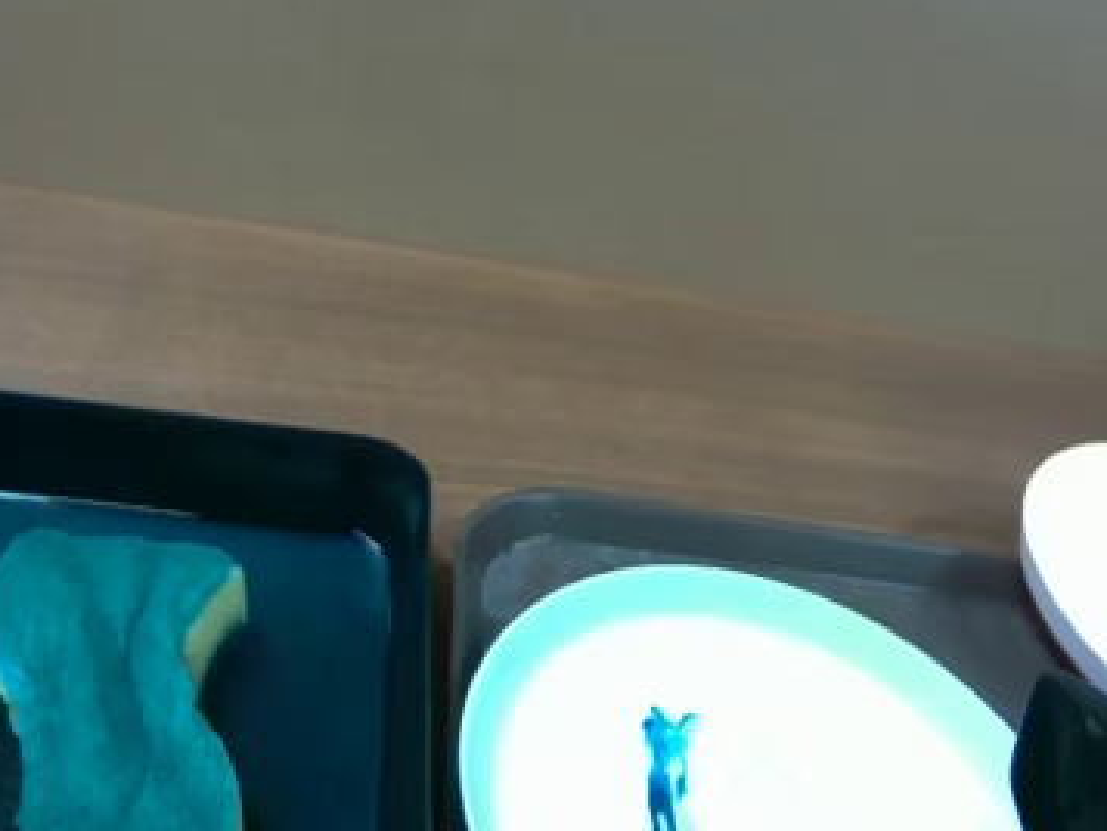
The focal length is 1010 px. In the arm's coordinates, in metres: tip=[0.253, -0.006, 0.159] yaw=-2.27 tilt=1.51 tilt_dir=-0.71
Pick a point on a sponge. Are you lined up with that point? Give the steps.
Sponge: at (113, 615)
Where the gripper would land, going straight down: below the image
Gap right in the image ≈ -0.085 m
Gap up in the image ≈ 0.145 m
Image right, in the arm's axes = (cos(yaw), sin(yaw)) = (cos(-2.27), sin(-2.27)) = (-0.644, -0.765)
Image up, in the arm's axes = (-sin(yaw), cos(yaw)) = (0.765, -0.644)
Move = gap right · image right + gap up · image up = -0.085 · (-0.644, -0.765) + 0.145 · (0.765, -0.644) = (0.166, -0.028) m
Target = tip + move = (0.253, -0.006) + (0.166, -0.028) = (0.419, -0.034) m
Length of the move = √(0.166² + (-0.028)²) = 0.168 m
Lined up (within 0.02 m)? 0.168 ≥ 0.02, so no
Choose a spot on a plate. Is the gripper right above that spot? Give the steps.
Plate: at (705, 717)
Where the gripper would land, going straight down: below the image
Gap right in the image ≈ 0.099 m
Gap up in the image ≈ 0.164 m
Image right, in the arm's axes = (cos(yaw), sin(yaw)) = (cos(-2.27), sin(-2.27)) = (-0.644, -0.765)
Image up, in the arm's axes = (-sin(yaw), cos(yaw)) = (0.765, -0.644)
Move = gap right · image right + gap up · image up = 0.099 · (-0.644, -0.765) + 0.164 · (0.765, -0.644) = (0.062, -0.181) m
Target = tip + move = (0.253, -0.006) + (0.062, -0.181) = (0.315, -0.187) m
Length of the move = √(0.062² + (-0.181)²) = 0.191 m
Lined up (within 0.02 m)? 0.191 ≥ 0.02, so no
